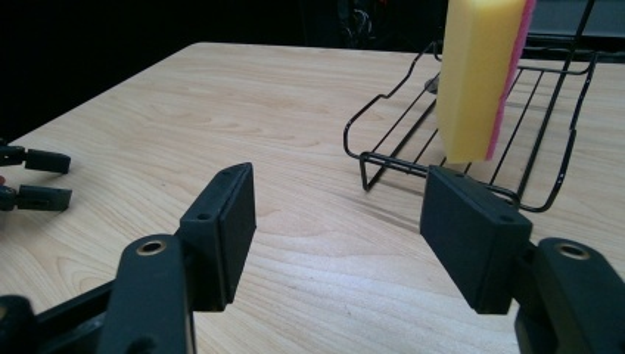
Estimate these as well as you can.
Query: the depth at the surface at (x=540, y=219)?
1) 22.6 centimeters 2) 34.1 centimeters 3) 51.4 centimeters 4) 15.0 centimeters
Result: 1
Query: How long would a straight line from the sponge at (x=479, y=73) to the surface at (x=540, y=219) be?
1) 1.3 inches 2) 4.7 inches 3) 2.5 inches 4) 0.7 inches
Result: 2
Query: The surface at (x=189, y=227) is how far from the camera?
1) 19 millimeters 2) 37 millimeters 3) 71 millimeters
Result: 3
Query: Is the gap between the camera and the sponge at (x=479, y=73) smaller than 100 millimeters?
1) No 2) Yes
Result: 1
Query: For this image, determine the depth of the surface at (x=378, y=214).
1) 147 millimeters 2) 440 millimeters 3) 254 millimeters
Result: 3
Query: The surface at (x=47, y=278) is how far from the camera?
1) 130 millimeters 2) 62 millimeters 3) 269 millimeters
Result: 3
